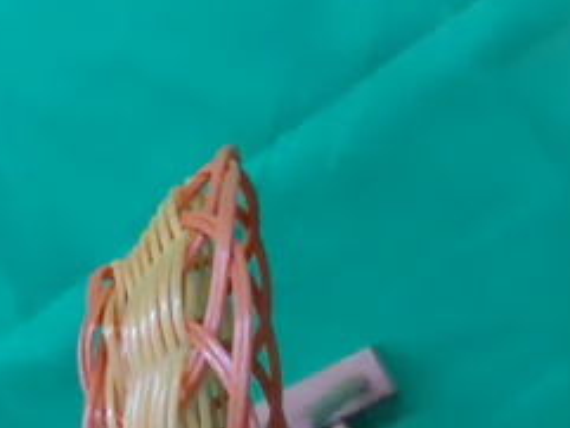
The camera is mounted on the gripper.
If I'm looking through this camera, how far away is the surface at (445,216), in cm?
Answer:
46.7 centimeters.
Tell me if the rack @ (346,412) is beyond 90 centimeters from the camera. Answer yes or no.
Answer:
No.
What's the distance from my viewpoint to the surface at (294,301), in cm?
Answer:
48.6 centimeters.
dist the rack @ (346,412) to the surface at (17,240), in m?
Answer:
0.183 meters.
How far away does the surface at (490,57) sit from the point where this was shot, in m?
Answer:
0.459 meters.
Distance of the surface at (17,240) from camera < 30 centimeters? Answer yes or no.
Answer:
No.
